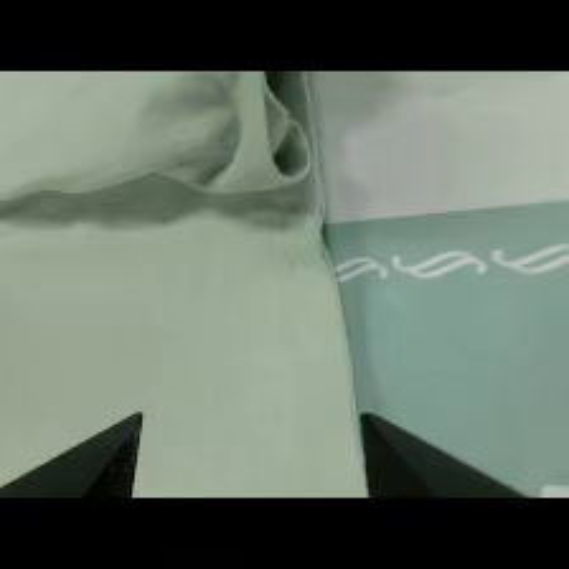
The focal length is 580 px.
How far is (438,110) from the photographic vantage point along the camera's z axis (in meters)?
0.201

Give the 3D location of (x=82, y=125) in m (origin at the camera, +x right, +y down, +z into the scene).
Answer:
(-0.079, -0.092, 0.280)

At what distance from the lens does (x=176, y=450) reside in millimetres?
307

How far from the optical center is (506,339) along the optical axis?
0.212m

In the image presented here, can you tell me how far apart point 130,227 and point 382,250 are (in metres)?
0.126

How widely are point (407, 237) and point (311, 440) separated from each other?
0.342 ft

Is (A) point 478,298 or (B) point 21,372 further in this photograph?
(B) point 21,372

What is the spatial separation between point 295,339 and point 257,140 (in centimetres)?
8.6

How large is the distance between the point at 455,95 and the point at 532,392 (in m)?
0.108

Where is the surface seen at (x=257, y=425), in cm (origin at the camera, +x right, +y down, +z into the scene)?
(0.5, 5.3, 28.1)

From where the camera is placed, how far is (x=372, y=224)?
22.5 cm

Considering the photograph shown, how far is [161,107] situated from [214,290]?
3.32 inches

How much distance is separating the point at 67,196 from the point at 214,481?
6.52 inches

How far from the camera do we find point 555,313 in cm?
20.1

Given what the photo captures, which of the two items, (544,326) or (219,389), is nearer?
(544,326)

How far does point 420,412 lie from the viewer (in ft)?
0.776

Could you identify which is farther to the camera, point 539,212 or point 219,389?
point 219,389

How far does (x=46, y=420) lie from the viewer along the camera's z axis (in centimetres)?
33.7

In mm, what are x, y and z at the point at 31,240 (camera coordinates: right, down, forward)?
(-119, -42, 322)

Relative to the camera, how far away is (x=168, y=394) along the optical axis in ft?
0.998

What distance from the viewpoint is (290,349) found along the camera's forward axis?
260 mm
